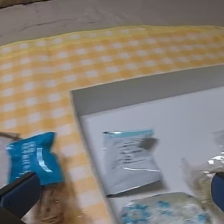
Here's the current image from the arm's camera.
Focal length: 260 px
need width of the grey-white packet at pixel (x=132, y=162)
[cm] 6.3
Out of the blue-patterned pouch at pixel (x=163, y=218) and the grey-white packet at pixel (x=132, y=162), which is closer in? blue-patterned pouch
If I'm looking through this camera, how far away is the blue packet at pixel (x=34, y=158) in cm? 27.3
